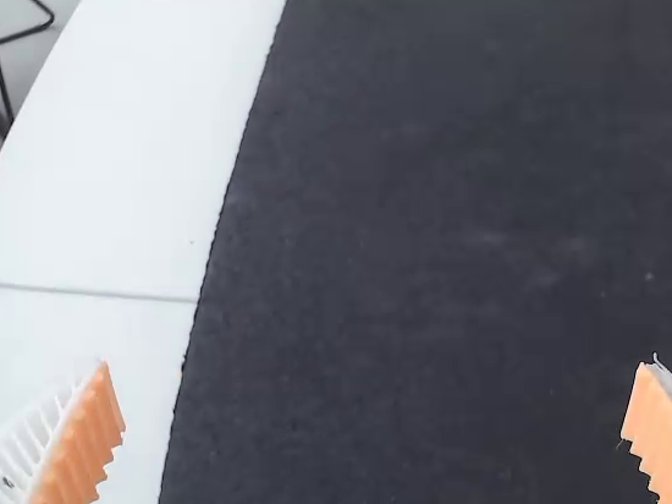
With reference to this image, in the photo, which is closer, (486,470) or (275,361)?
(486,470)

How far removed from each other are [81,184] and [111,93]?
0.342ft

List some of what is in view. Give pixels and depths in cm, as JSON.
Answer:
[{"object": "white table", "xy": [103, 185], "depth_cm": 52.0}]

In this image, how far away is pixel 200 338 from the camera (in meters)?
0.417

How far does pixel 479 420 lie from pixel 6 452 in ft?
1.020

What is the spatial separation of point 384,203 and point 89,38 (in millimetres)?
401

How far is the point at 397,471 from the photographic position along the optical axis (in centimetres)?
35.8

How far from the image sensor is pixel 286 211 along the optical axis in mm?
457

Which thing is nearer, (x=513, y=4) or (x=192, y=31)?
(x=513, y=4)

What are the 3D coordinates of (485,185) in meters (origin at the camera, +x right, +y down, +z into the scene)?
(0.100, -0.045, 0.445)

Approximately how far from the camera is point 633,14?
520 millimetres

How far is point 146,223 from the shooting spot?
0.493 m

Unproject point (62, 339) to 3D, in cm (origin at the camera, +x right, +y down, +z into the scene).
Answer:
(-20.1, 6.2, 45.0)

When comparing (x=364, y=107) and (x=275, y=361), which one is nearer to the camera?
(x=275, y=361)

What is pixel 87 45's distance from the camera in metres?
0.629

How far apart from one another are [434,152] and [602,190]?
0.121 metres

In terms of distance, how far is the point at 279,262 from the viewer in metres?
0.437

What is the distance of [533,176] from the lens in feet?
1.455
